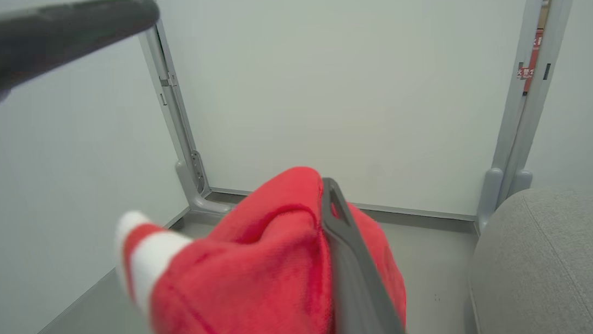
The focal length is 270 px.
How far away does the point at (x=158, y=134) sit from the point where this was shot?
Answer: 80.7 centimeters.
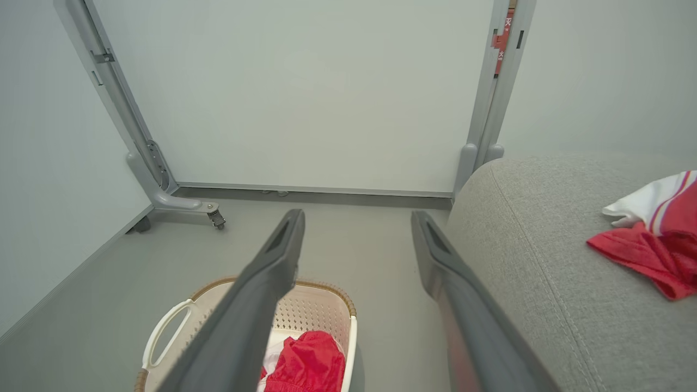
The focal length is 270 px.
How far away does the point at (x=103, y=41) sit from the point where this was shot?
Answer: 66.2 centimeters.
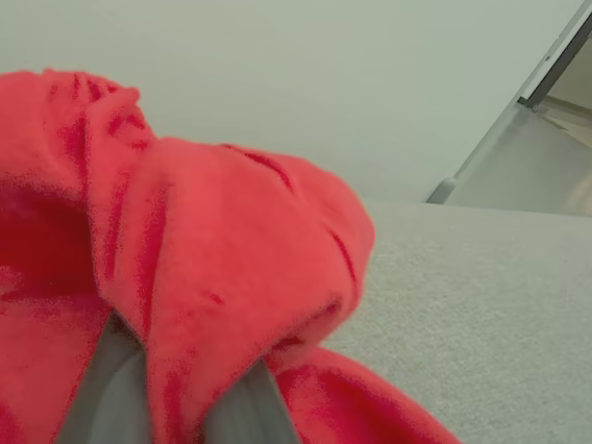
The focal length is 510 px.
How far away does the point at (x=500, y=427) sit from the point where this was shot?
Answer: 28.6 centimeters.
